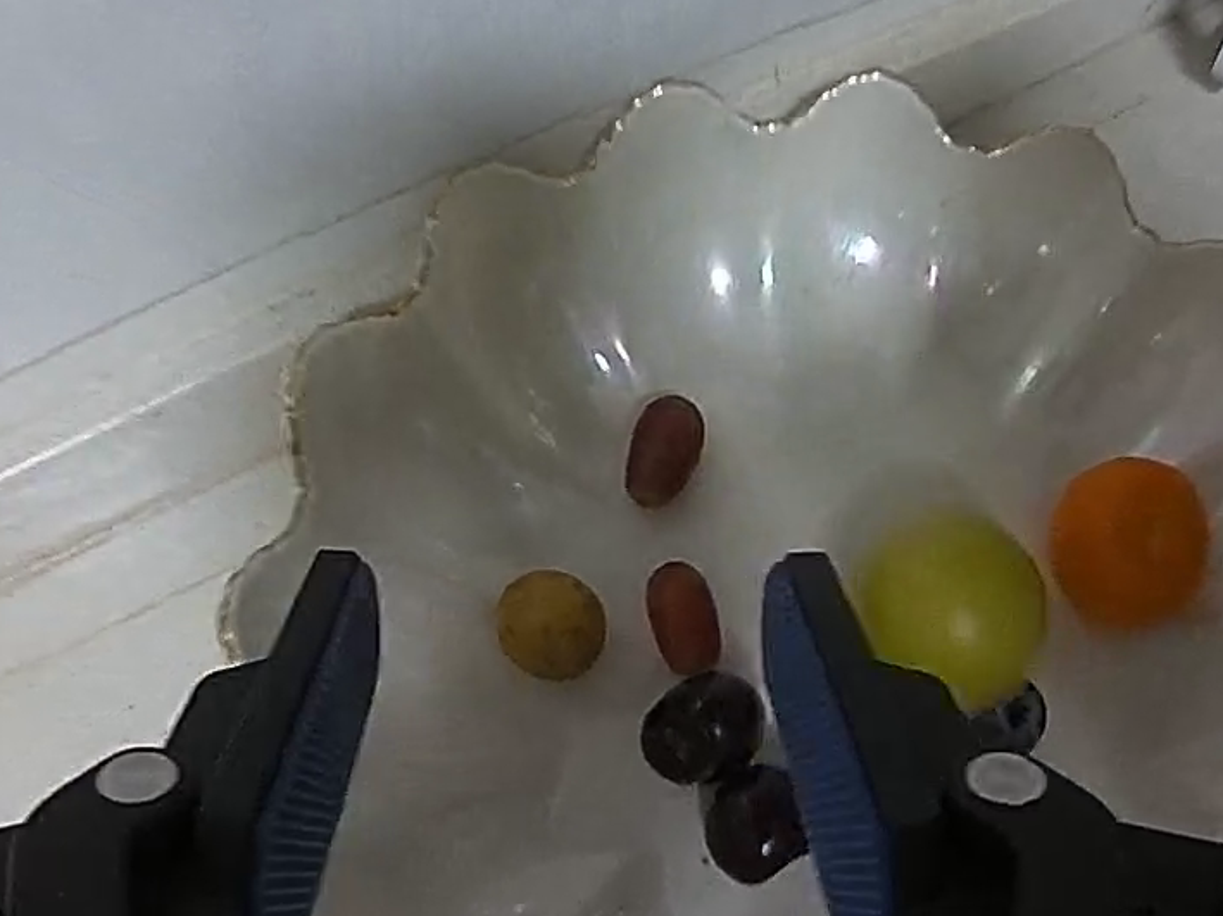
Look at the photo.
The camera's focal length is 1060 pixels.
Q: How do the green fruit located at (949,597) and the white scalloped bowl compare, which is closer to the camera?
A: The green fruit.
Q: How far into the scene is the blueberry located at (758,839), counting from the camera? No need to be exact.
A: ~0.21 m.
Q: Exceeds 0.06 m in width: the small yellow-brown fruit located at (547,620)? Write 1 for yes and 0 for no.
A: 0
